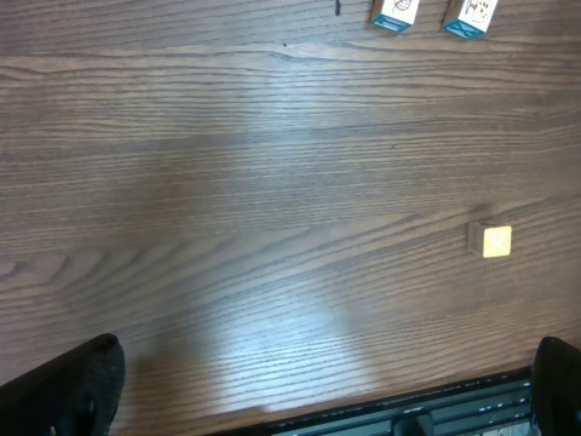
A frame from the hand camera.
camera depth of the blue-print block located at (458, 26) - 34.6 cm.
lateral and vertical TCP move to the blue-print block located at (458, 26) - 12.0 cm right / 7.3 cm up.
